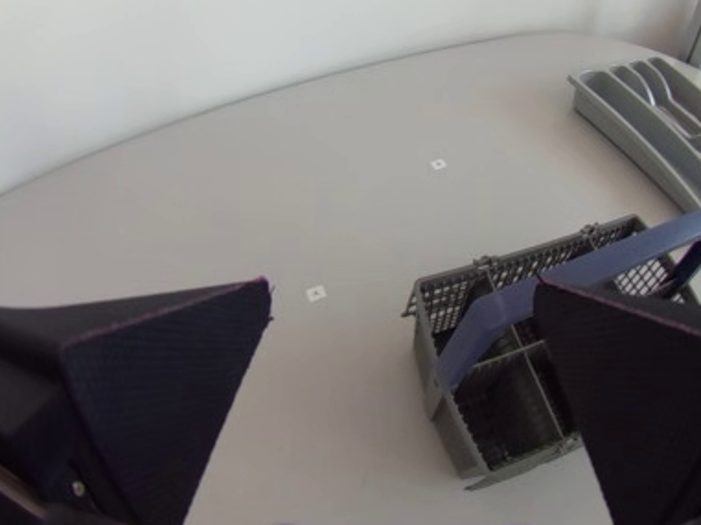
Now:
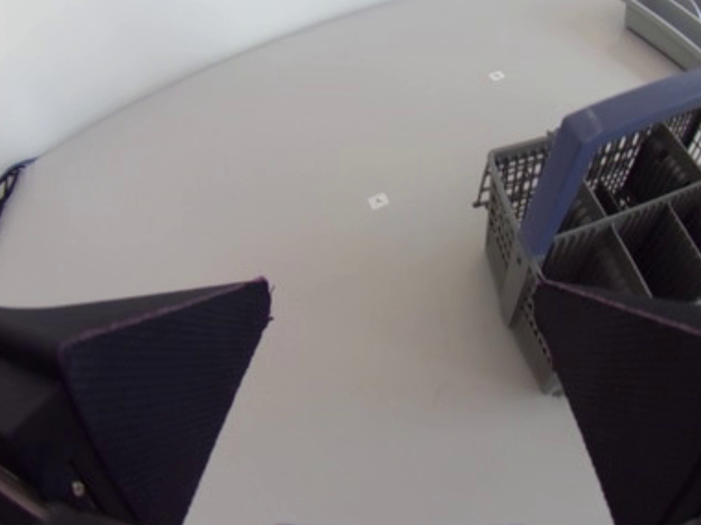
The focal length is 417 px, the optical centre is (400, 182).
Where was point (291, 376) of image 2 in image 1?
[235, 455]
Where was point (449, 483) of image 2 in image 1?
out of view
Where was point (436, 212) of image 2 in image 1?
[370, 309]
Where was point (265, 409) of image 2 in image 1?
[213, 483]
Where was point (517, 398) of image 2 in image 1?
[438, 484]
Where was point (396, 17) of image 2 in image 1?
[346, 90]
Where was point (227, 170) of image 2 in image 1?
[174, 246]
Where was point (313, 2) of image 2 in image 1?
[265, 69]
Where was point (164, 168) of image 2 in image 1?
[114, 236]
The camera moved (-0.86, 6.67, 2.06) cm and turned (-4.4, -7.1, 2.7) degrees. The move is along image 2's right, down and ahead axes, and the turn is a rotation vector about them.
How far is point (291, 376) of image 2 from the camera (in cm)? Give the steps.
Match in image 1: (235, 455)
Lens distortion: too large to triangulate
Estimated depth ≈ 30.3 cm
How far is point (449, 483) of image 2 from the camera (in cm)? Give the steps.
Match in image 1: out of view, so can't triangulate
Estimated depth ≈ 24.0 cm
